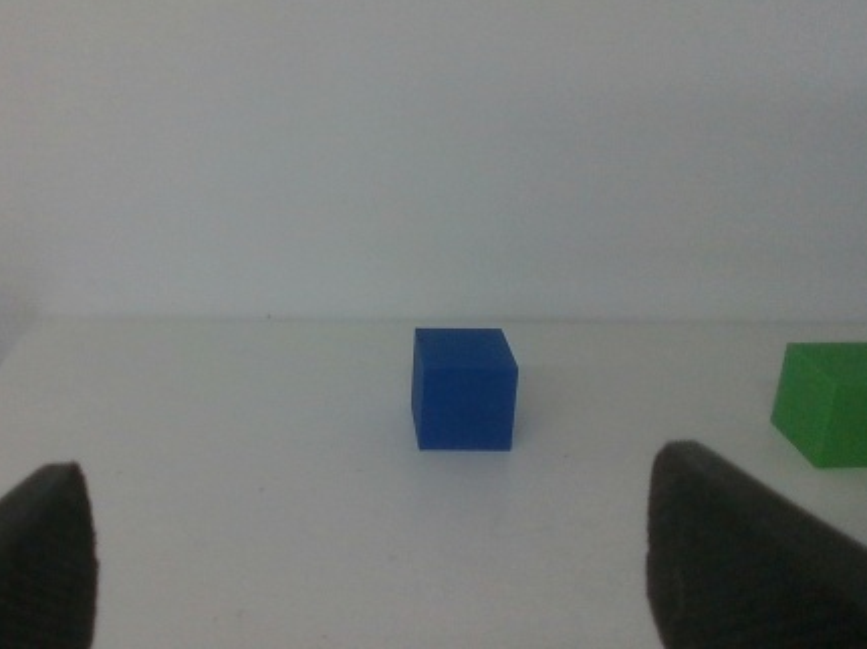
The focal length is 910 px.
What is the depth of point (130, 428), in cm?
53.0
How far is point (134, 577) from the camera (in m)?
0.409
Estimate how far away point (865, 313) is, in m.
0.660
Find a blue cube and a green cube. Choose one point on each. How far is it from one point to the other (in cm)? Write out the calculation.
Blue cube: pixel (464, 387), depth ~ 48.4 cm
Green cube: pixel (849, 404), depth ~ 47.1 cm
Difference in the image plane ~ 19.6 cm
Depth difference = 48.4 - 47.1 = 1.3 cm
Distance = sqrt(difference in the image plane**2 + depth difference**2) = sqrt(19.6**2 + 1.3**2) = 19.6 cm
